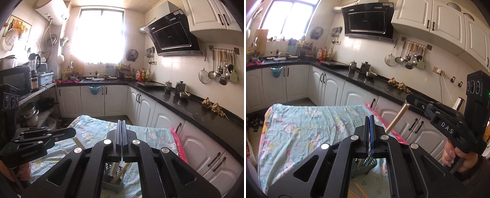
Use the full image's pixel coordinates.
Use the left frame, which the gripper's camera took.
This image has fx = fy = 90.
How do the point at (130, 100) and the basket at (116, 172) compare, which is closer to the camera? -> Should be the basket at (116, 172).
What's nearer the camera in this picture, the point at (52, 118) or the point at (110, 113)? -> The point at (52, 118) is in front.
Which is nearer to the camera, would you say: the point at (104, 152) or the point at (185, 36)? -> Should be the point at (104, 152).
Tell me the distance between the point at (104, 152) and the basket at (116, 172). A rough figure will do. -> ~11 inches
